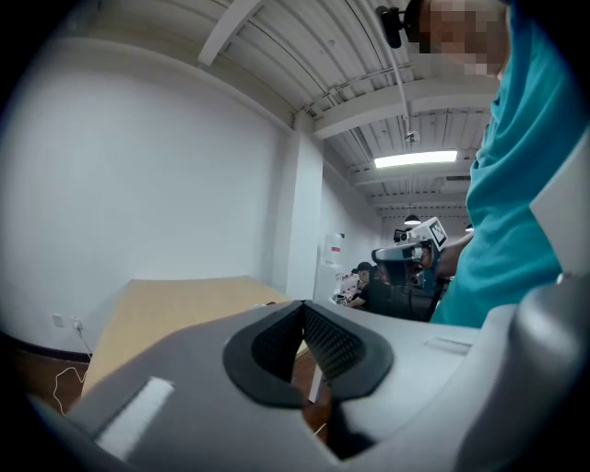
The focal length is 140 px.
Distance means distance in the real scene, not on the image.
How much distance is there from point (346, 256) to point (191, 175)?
3.07m

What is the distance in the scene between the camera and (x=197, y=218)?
933 millimetres

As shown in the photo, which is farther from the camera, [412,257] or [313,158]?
[313,158]

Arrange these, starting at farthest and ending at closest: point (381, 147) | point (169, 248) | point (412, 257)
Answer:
point (381, 147)
point (169, 248)
point (412, 257)

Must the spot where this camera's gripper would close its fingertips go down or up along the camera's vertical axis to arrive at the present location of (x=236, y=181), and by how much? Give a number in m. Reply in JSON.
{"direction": "up", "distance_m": 0.548}

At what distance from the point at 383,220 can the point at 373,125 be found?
508.2cm

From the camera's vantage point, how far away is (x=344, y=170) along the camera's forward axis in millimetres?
2723

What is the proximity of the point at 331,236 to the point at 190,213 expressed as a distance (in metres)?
1.66

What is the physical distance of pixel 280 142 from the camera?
151.5cm

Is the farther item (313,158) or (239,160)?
(313,158)

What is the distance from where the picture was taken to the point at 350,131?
1.80 m

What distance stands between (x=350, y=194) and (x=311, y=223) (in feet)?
6.92

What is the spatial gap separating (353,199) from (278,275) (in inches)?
110.33

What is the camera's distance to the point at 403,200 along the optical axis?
146.92 inches

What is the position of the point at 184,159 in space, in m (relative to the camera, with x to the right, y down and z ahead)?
(-0.841, -0.570, 0.804)

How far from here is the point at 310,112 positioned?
1.55m

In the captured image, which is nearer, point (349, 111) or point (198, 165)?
point (198, 165)

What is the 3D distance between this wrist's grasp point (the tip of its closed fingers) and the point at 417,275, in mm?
268

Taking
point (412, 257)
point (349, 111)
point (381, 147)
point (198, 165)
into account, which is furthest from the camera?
point (381, 147)

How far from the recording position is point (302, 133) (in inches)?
58.98

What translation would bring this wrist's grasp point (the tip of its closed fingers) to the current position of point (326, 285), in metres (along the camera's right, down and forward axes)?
(0.404, 0.629, 1.708)

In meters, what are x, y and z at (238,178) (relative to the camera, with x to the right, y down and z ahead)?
(-0.534, -0.525, 1.168)

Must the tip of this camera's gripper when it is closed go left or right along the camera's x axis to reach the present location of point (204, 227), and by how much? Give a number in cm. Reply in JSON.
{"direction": "left", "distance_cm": 73.3}

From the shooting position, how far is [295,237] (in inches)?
57.14

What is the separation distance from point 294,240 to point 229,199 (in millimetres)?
743

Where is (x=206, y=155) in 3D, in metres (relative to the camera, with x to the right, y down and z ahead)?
(-0.730, -0.655, 0.926)

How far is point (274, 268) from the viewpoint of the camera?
4.913 ft
